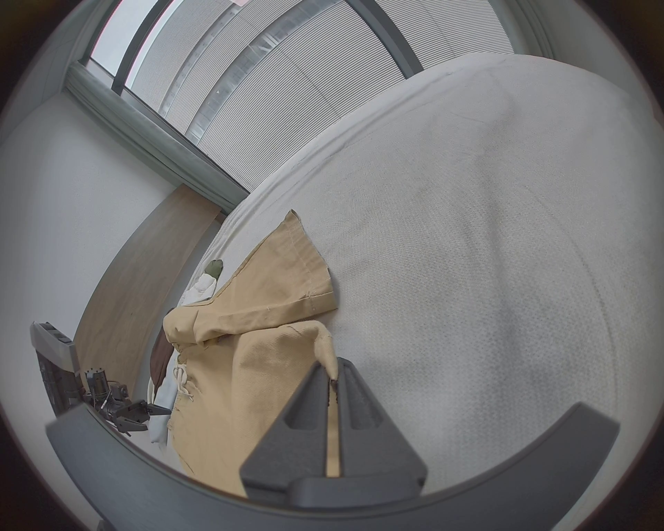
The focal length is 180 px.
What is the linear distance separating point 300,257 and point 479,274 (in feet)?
0.576

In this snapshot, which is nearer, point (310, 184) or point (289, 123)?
point (310, 184)

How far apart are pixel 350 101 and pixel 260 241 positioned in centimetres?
105.9

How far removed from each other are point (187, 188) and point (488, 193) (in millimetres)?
1662

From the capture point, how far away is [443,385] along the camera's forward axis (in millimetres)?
68

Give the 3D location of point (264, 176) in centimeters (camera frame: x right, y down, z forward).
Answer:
(-49.3, -66.0, 118.0)

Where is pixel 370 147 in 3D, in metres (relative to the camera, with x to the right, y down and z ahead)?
(0.070, -0.212, 0.281)

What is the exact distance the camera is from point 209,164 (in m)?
1.012

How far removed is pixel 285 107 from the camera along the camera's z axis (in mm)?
843

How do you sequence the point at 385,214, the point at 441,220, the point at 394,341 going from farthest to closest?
1. the point at 385,214
2. the point at 441,220
3. the point at 394,341

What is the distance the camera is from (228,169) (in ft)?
3.709

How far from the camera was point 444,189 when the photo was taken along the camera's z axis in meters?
0.131

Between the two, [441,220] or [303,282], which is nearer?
[441,220]

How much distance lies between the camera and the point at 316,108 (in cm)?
85.3

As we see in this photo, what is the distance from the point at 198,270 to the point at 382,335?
1027mm

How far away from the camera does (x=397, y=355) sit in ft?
0.302

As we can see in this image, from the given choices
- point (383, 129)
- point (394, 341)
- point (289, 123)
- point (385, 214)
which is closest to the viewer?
point (394, 341)

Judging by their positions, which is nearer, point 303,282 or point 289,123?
point 303,282

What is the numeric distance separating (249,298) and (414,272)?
0.722 feet

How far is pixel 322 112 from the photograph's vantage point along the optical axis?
34.11 inches

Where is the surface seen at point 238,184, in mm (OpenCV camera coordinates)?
(-728, -636, 1227)

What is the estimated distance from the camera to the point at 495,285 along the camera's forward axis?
7.5cm

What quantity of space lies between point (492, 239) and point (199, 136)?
161.8 centimetres
